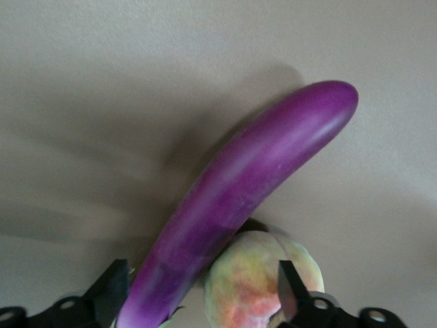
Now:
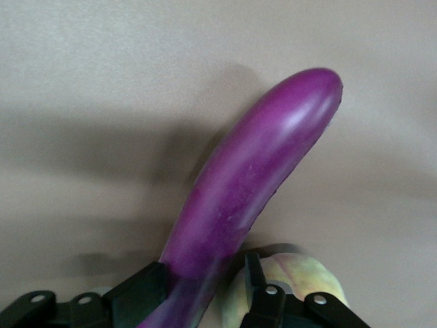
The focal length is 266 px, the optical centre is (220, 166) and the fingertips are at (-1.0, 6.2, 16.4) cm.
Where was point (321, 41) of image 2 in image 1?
[360, 48]
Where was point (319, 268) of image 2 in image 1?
[306, 251]
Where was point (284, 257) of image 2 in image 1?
[278, 233]
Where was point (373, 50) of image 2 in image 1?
[404, 68]
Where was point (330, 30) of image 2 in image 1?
[370, 39]
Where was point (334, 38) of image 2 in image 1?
[373, 48]
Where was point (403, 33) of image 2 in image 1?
[436, 59]
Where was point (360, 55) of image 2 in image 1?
[391, 71]
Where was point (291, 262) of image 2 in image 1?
[284, 238]
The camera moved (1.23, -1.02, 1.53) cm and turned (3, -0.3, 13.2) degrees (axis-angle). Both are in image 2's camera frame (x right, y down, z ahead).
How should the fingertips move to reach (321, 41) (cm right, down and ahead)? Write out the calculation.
Same point in image 1: (360, 48)
Lens distortion: small
With the camera's turn undone = (360, 48) rotated by (-3, 0.3, -13.2) degrees = (330, 36)
Parallax in x = 330 − 321 = 9 px, too small to triangulate
Depth by eye ≈ 16.6 cm
Right of the camera = (x − centre x) × depth ÷ focal length = (321 − 220) × 16.6 ÷ 266 = 6.3 cm
Down from the camera = (y − centre y) × depth ÷ focal length = (41 − 166) × 16.6 ÷ 266 = -7.8 cm
Offset = (right, down, depth) − fingertips = (6.3, -7.8, 16.6) − (-1.0, 6.2, 16.4) = (7.3, -14.0, 0.2) cm
If I closed now, would that point be between the fingertips? no
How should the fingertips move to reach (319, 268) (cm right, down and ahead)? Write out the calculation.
Same point in image 1: (306, 251)
Lens distortion: small
With the camera's turn undone = (306, 251) rotated by (-3, 0.3, -13.2) degrees = (328, 244)
Parallax in y = 244 − 268 = -24 px
Pixels from centre = 244 − 166 = 78 px
Depth = (focal length × move down − pixels from centre × move ahead) ÷ parallax = (266 × (-1.02) − 78 × 1.53) ÷ (-24) = (-271.32 − 119.34) ÷ (-24) = -390.66 ÷ (-24) = 16.3 cm
Right of the camera = (x − centre x) × depth ÷ focal length = (319 − 220) × 16.3 ÷ 266 = 6.1 cm
Down from the camera = (y − centre y) × depth ÷ focal length = (268 − 166) × 16.3 ÷ 266 = 6.3 cm
Offset = (right, down, depth) − fingertips = (6.1, 6.3, 16.3) − (-1.0, 6.2, 16.4) = (7.1, 0.1, -0.1) cm
If I closed now, would that point be between the fingertips? no
